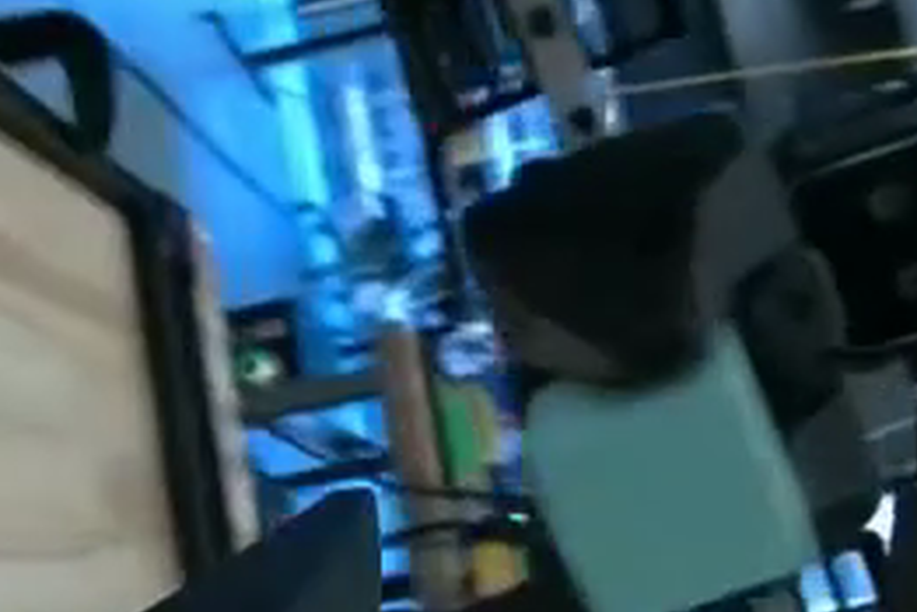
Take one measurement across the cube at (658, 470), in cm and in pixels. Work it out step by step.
Actual span: about 3.2 cm
Opposite edges: (633, 394), (703, 603)
Span in pixels = sqrt((703 - 633)^2 + (603 - 394)^2) = 220 px
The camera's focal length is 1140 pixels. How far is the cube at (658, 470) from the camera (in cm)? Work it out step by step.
Depth = focal length * actual span / span in pixels = 1140 * 3.2 / 220 = 16.6 cm
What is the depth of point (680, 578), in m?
0.16
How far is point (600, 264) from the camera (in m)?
0.19
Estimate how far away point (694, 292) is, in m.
0.18
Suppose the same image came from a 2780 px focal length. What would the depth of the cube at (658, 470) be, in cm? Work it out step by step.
Depth = focal length * actual span / span in pixels = 2780 * 3.2 / 220 = 40.4 cm
